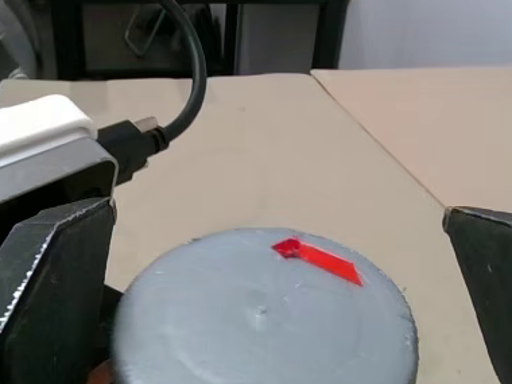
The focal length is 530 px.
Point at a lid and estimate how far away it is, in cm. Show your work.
Pixel: (263, 326)
Opposite edges: (118, 310), (417, 367)
Apparent size = √((417 - 118)² + (367 - 310)²) = 304 px
Real size ≈ 4.4 cm
Distance from the camera = focal length · real size / apparent size = 530 · 4.4 / 304 = 7.7 cm
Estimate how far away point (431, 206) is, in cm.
45.8
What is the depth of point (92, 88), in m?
0.66
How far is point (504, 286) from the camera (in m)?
0.08
